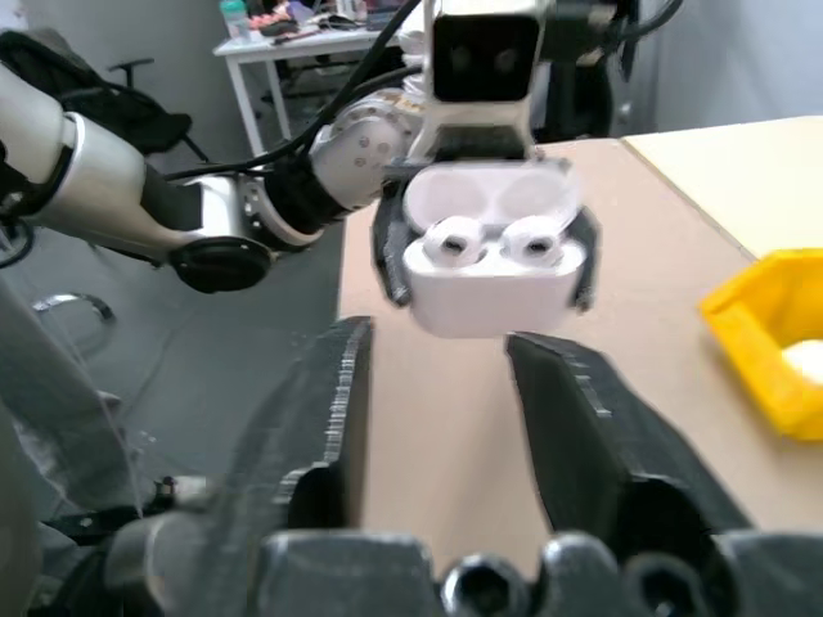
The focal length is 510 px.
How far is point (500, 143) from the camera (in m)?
0.192
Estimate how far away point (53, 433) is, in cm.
86.1
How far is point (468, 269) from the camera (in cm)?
13.7
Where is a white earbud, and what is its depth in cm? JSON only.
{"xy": [453, 243], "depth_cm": 13.8}
